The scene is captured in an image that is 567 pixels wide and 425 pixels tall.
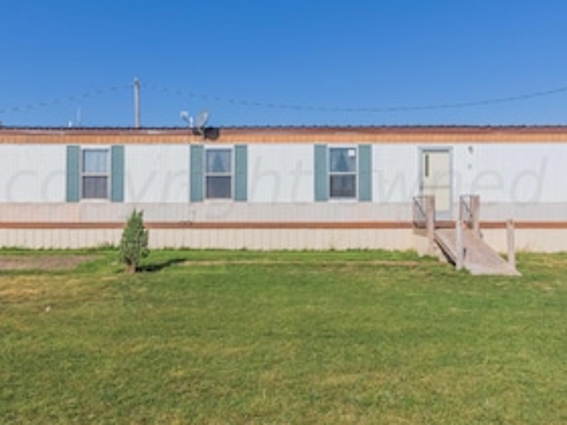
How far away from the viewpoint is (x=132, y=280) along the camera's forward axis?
32.7 feet

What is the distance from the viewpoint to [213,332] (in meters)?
6.17

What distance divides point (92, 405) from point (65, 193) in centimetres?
1173

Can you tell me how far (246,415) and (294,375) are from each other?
912 millimetres

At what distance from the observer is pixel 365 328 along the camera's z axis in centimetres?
644

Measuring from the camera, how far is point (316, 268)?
38.5ft

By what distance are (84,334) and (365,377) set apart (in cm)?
302

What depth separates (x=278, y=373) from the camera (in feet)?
15.7

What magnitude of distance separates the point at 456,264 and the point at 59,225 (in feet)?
31.1

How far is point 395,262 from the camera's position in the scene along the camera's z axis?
12.9 metres

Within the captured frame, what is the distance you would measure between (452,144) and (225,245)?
6214mm

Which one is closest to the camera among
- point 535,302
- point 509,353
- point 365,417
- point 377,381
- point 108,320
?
point 365,417

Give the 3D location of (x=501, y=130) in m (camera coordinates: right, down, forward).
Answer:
(5.41, -2.04, 14.83)

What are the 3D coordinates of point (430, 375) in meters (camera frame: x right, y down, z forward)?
(1.16, 1.28, 4.77)

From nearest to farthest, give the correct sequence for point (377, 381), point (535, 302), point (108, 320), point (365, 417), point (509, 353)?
point (365, 417), point (377, 381), point (509, 353), point (108, 320), point (535, 302)

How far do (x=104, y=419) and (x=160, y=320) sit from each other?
2999mm

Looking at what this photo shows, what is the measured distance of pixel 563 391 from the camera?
14.4 ft

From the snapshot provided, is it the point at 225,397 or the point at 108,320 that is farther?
the point at 108,320

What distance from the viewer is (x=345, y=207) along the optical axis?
1490 cm

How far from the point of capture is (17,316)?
7061mm

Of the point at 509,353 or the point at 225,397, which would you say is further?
the point at 509,353

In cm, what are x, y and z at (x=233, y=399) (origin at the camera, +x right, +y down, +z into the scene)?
(-35, 130, 419)
